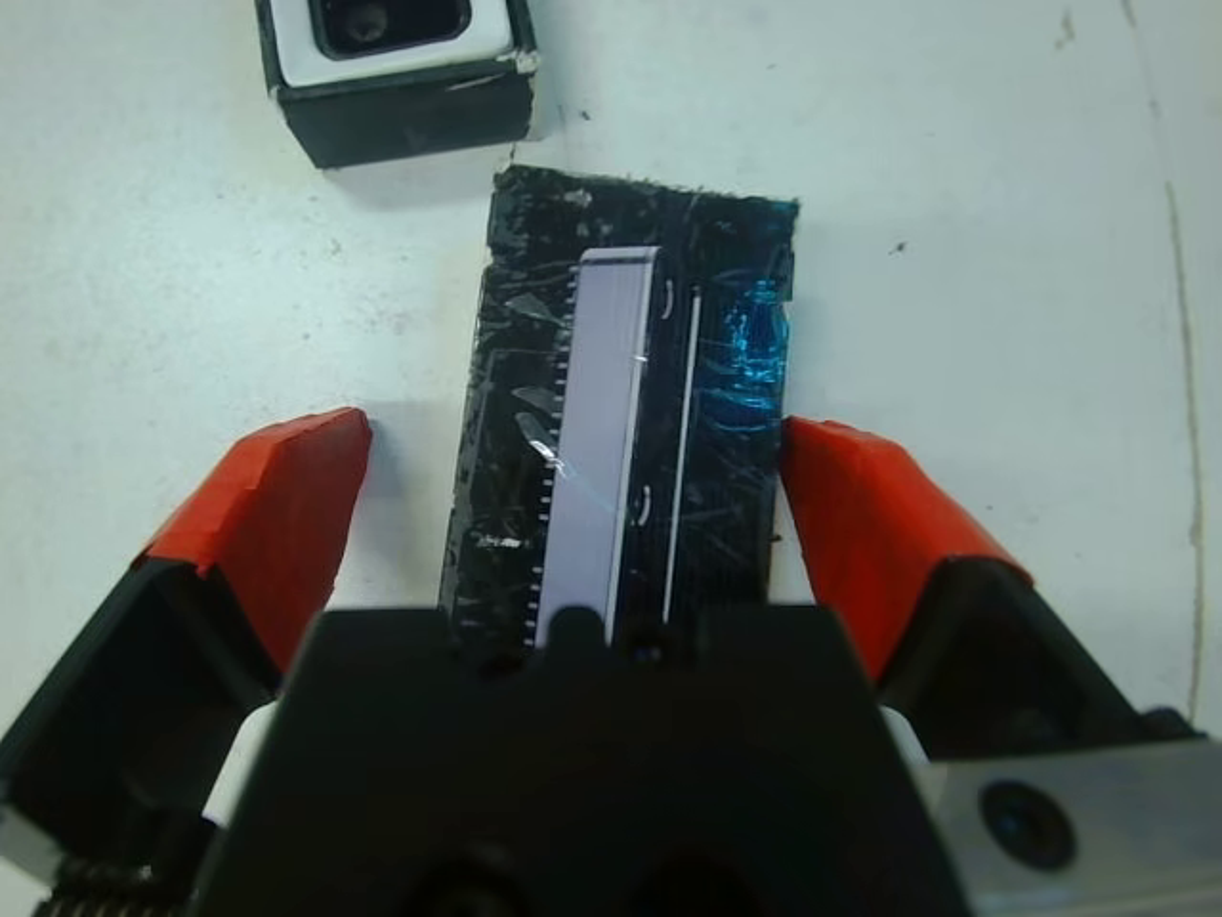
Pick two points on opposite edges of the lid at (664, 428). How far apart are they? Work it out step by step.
Physical span ≈ 5.3 cm
Edges: (469, 402), (777, 443)
Span in pixels = √((777 - 469)² + (443 - 402)²) = 311 px
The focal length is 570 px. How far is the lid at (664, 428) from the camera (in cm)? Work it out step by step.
Distance from the camera = focal length · physical span / span in pixels = 570 · 5.3 / 311 = 9.7 cm
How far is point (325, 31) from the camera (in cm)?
10.5
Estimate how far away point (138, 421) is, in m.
0.12
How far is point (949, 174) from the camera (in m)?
0.13
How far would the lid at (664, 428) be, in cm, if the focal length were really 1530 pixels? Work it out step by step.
Distance from the camera = focal length · physical span / span in pixels = 1530 · 5.3 / 311 = 26.1 cm
